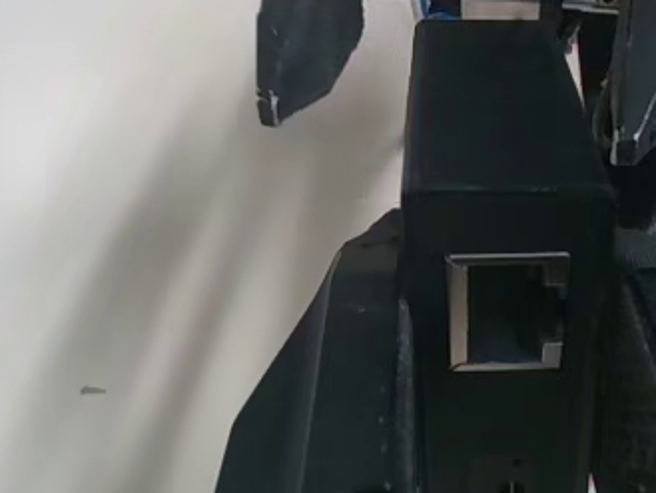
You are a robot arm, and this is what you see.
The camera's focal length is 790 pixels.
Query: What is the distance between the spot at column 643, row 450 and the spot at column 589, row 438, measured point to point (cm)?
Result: 1.4 cm
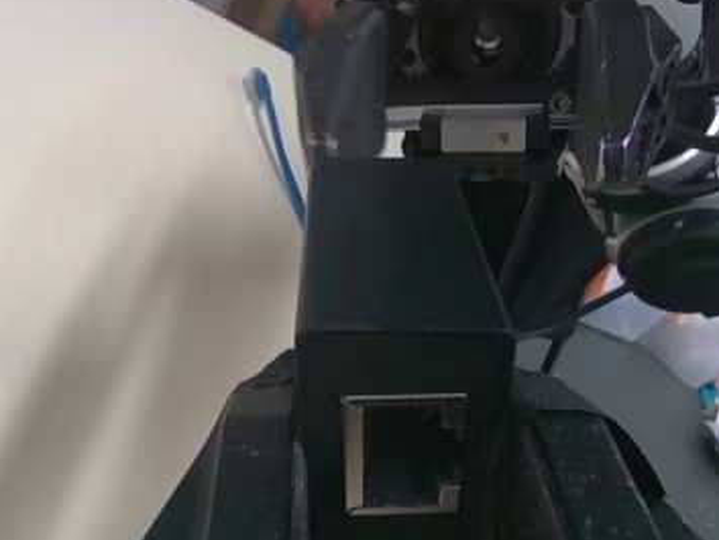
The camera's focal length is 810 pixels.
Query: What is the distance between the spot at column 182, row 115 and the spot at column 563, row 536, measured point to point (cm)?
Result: 40.9 cm
